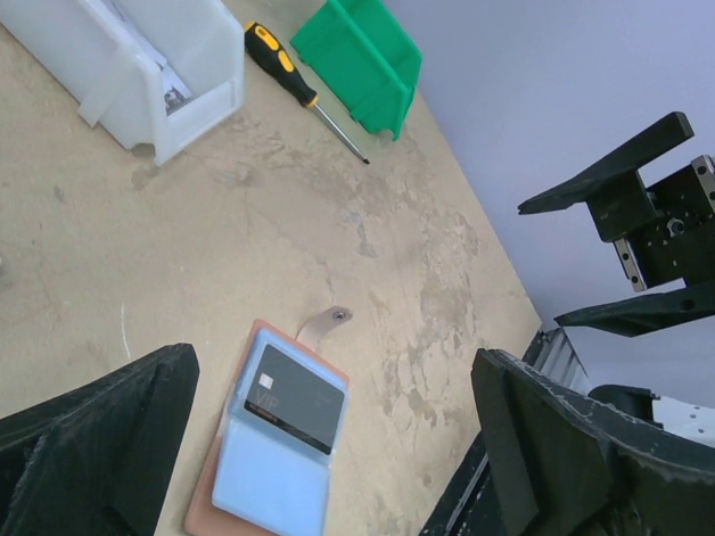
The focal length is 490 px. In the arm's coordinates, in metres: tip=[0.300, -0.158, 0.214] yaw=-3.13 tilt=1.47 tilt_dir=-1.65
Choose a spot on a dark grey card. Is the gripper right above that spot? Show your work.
Dark grey card: at (293, 398)
Going straight down, the gripper lands at: (93, 468)
Gap right in the image ~ 0.123 m
Gap up in the image ~ 0.069 m
Image right, in the arm's axes = (cos(yaw), sin(yaw)) = (cos(-3.13), sin(-3.13)) = (-1.000, -0.012)
Image up, in the arm's axes = (-sin(yaw), cos(yaw)) = (0.012, -1.000)
Move = gap right * image right + gap up * image up = 0.123 * (-1.000, -0.012) + 0.069 * (0.012, -1.000) = (-0.122, -0.070) m
Goal = tip + move = (0.300, -0.158) + (-0.122, -0.070) = (0.178, -0.228) m
Length of the move = sqrt((-0.122)**2 + (-0.070)**2) = 0.141 m
Lined up (within 0.02 m)? 0.141 >= 0.02, so no
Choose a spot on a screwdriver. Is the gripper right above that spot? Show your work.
Screwdriver: at (262, 46)
Going straight down, the gripper lands at: (93, 468)
Gap right in the image ~ 0.034 m
Gap up in the image ~ 0.410 m
Image right, in the arm's axes = (cos(yaw), sin(yaw)) = (cos(-3.13), sin(-3.13)) = (-1.000, -0.012)
Image up, in the arm's axes = (-sin(yaw), cos(yaw)) = (0.012, -1.000)
Move = gap right * image right + gap up * image up = 0.034 * (-1.000, -0.012) + 0.410 * (0.012, -1.000) = (-0.029, -0.410) m
Goal = tip + move = (0.300, -0.158) + (-0.029, -0.410) = (0.271, -0.568) m
Length of the move = sqrt((-0.029)**2 + (-0.410)**2) = 0.411 m
Lined up (within 0.02 m)? 0.411 >= 0.02, so no
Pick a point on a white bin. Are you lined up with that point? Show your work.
White bin: at (115, 46)
Going straight down, the gripper lands at: (93, 468)
Gap right in the image ~ -0.081 m (measured in the arm's xy plane; from this camera angle, the point appears right of the landing spot)
Gap up in the image ~ 0.223 m
Image right, in the arm's axes = (cos(yaw), sin(yaw)) = (cos(-3.13), sin(-3.13)) = (-1.000, -0.012)
Image up, in the arm's axes = (-sin(yaw), cos(yaw)) = (0.012, -1.000)
Move = gap right * image right + gap up * image up = -0.081 * (-1.000, -0.012) + 0.223 * (0.012, -1.000) = (0.084, -0.222) m
Goal = tip + move = (0.300, -0.158) + (0.084, -0.222) = (0.384, -0.380) m
Length of the move = sqrt(0.084**2 + (-0.222)**2) = 0.237 m
Lined up (within 0.02 m)? 0.237 >= 0.02, so no
